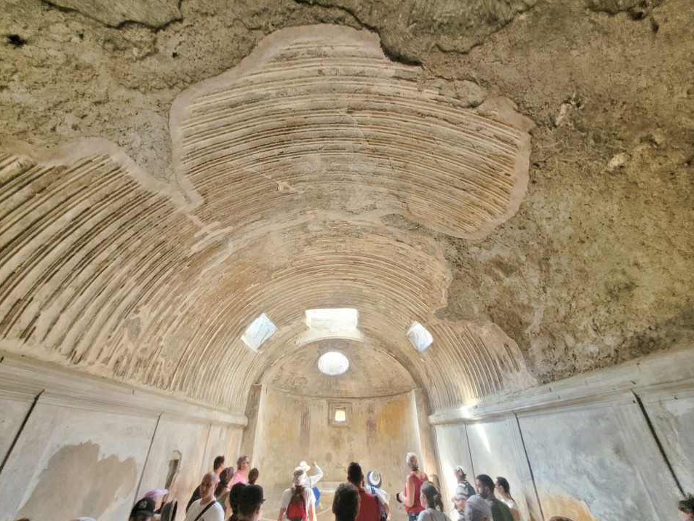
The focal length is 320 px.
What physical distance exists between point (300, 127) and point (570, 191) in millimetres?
2849

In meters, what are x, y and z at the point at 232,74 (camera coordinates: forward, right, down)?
(2.86, -1.01, -1.63)

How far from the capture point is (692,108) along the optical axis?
2.48 meters

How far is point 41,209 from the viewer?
9.84 feet

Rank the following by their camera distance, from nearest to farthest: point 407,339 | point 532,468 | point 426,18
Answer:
point 426,18 < point 532,468 < point 407,339

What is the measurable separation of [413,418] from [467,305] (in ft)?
22.7

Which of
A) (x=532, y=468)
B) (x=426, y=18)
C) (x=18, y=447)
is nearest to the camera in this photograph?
(x=426, y=18)

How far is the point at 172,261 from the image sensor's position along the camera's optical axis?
4628 millimetres

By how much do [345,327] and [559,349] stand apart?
710cm

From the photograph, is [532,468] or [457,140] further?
[532,468]

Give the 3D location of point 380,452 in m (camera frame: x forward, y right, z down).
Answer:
(12.20, 1.25, 7.33)

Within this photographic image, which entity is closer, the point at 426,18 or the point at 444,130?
the point at 426,18

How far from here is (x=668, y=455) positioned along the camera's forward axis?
301cm

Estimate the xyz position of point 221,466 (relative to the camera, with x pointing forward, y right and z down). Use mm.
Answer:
(5838, -2317, 3791)

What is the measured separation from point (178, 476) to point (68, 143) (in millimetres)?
6378

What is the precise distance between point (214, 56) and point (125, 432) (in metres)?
5.19

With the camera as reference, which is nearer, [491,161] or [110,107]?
[110,107]

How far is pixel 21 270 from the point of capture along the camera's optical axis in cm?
307

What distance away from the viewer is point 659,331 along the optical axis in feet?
10.3

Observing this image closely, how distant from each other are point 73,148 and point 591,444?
634 cm

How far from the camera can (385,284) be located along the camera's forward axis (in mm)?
7225

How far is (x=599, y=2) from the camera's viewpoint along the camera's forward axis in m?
2.32

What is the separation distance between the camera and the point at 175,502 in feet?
20.0
